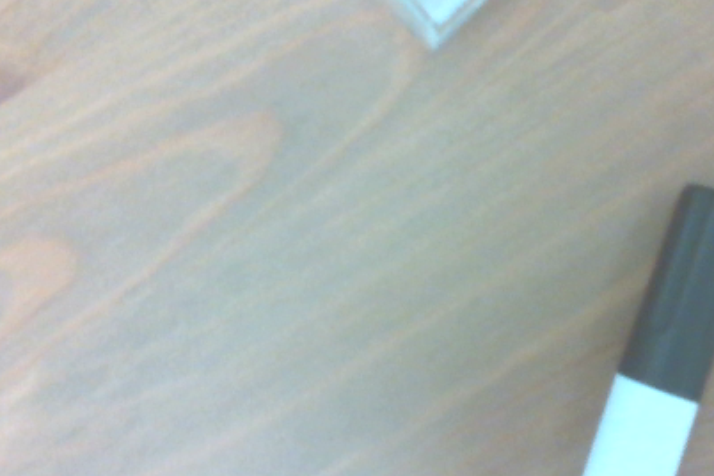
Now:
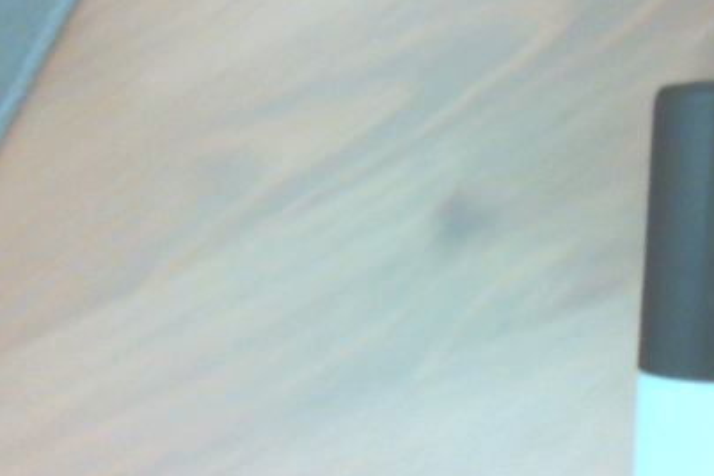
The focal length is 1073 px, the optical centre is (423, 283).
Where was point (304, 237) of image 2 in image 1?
out of view
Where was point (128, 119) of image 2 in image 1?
out of view
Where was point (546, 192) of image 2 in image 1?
out of view
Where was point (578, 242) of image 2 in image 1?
out of view
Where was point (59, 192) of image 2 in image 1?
out of view
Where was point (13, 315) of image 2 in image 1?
out of view
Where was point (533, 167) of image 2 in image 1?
out of view
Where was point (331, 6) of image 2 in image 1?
out of view
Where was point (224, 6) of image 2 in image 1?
out of view
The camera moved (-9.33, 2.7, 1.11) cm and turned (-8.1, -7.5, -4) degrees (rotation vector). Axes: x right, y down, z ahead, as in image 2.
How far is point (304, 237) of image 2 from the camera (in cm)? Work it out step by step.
In image 1: out of view, so can't triangulate
Depth by eye ≈ 22.3 cm
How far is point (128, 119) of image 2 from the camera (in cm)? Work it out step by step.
In image 1: out of view, so can't triangulate
Depth by eye ≈ 22.5 cm
